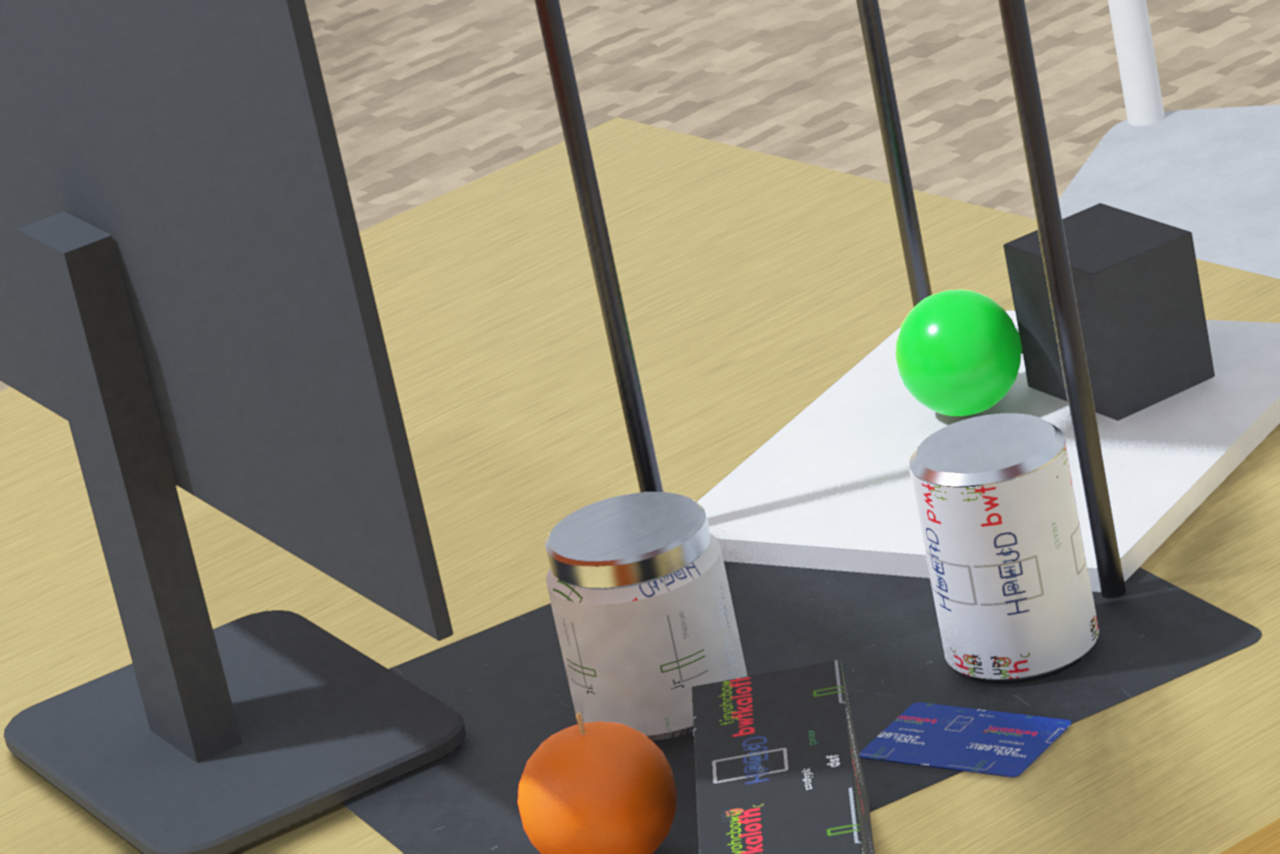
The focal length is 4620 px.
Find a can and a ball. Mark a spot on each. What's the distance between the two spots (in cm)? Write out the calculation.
Can: at (1004, 548), depth ~ 214.3 cm
Ball: at (958, 352), depth ~ 240.3 cm
Gap across the image ~ 9.5 cm
Depth gap = 240.3 - 214.3 = 26.0 cm
Distance = sqrt(gap across the image**2 + depth gap**2) = sqrt(9.5**2 + 26.0**2) = 27.7 cm
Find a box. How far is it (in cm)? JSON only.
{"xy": [1116, 309], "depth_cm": 237.9}
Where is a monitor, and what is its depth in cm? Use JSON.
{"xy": [215, 390], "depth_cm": 211.3}
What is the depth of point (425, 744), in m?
2.216
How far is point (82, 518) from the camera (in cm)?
258.8
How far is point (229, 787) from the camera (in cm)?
221.4
